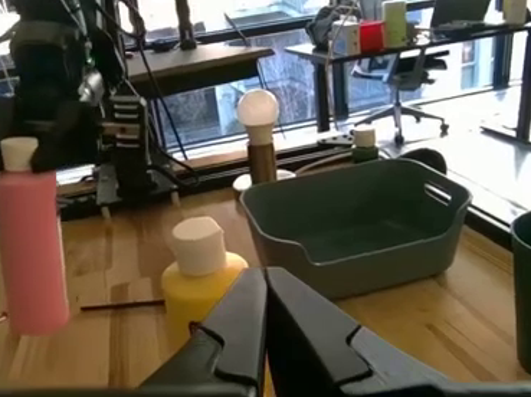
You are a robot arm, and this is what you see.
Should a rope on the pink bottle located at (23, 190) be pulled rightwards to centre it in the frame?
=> yes
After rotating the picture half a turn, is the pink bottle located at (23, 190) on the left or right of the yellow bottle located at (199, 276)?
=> right
